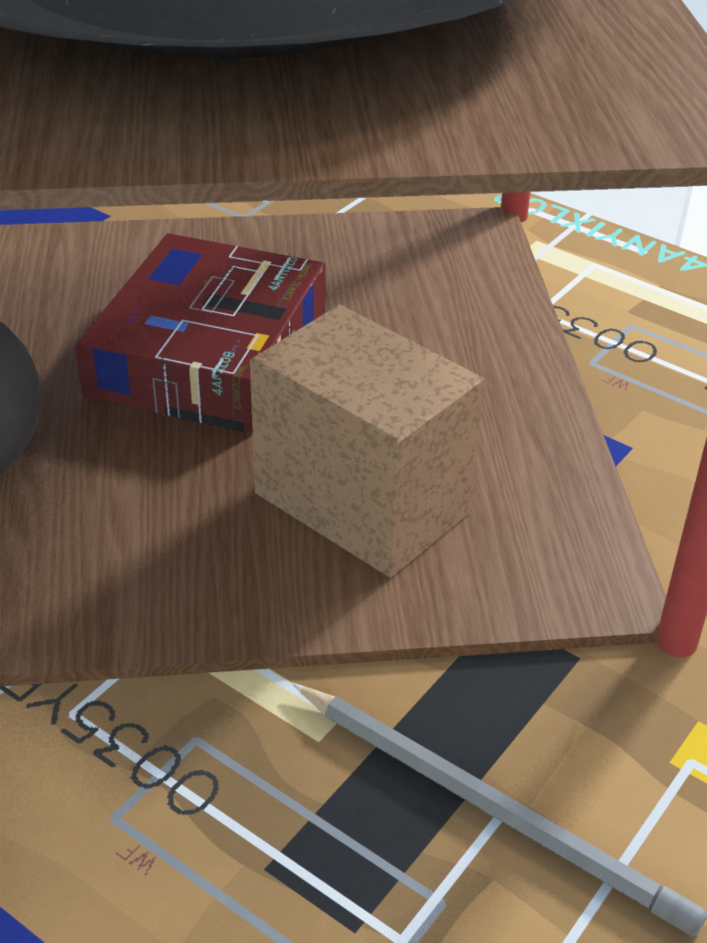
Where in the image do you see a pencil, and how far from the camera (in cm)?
(513, 813), 37.9 cm

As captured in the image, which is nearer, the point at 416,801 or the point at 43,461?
the point at 416,801

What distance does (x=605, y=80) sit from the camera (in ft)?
1.177

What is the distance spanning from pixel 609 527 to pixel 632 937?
0.158 m

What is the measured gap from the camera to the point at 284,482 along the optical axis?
1.529 feet

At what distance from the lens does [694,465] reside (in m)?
0.509

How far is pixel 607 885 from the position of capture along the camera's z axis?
370 millimetres

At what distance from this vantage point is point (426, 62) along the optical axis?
366 mm

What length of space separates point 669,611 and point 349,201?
12.29 inches

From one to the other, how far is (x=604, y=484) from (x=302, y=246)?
0.203m

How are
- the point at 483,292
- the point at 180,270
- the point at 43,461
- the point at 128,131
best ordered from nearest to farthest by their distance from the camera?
the point at 128,131 → the point at 43,461 → the point at 180,270 → the point at 483,292

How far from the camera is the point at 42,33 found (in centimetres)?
31.7

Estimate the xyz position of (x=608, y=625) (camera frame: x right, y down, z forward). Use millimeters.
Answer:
(85, 51, 438)

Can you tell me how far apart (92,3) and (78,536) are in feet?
0.592

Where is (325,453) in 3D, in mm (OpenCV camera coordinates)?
(-9, -6, 441)

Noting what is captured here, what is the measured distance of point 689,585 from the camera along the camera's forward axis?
0.414 meters

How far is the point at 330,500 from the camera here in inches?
17.83

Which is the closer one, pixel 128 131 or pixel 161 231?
pixel 128 131
